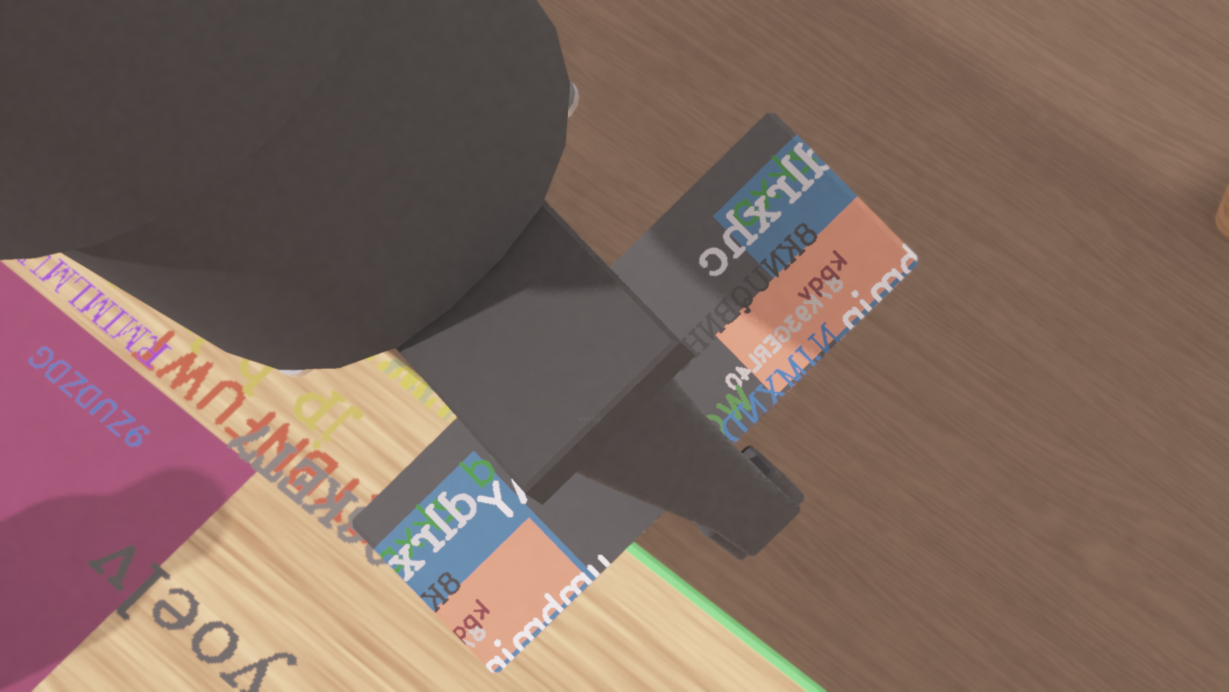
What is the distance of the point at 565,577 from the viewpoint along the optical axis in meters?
0.336

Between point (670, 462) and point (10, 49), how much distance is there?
121 mm

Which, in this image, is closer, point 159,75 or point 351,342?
point 159,75

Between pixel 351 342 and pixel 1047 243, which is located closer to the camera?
pixel 351 342

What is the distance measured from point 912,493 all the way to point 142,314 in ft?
2.626

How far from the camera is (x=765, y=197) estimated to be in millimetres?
335

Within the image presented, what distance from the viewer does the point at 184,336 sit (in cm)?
76.5

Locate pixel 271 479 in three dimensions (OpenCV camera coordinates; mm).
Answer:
(-100, 39, 742)

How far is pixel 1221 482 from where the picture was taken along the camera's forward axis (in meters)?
1.502

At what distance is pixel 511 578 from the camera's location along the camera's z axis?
336 millimetres

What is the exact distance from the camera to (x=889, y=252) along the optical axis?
1.095ft

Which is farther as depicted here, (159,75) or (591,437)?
(591,437)

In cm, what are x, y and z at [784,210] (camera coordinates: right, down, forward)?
(2.2, -1.8, 33.5)

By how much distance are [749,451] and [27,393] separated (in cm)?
46.1

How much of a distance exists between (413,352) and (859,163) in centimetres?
136.7

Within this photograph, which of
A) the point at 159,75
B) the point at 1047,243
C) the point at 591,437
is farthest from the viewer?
the point at 1047,243

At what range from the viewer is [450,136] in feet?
0.776

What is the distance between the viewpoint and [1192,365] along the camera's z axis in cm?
154.0

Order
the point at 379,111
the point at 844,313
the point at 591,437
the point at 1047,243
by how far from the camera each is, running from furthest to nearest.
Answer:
the point at 1047,243 > the point at 844,313 > the point at 591,437 > the point at 379,111

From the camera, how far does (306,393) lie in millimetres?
756

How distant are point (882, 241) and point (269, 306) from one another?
4.55 inches

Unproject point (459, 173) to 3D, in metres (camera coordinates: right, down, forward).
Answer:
(-0.015, -0.016, 0.241)

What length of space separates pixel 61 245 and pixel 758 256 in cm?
14.4
